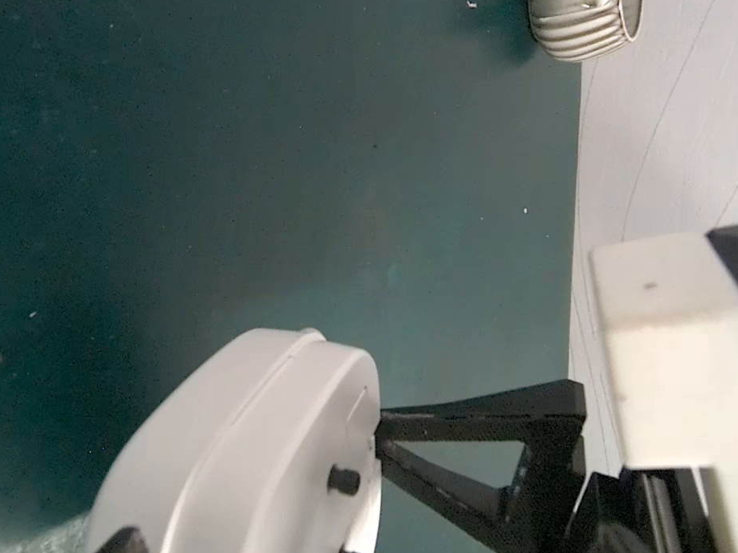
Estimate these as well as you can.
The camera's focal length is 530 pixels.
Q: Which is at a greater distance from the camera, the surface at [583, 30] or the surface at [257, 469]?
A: the surface at [583, 30]
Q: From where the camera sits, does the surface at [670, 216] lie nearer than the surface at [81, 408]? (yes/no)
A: no
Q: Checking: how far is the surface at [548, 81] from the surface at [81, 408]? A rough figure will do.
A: 467 mm
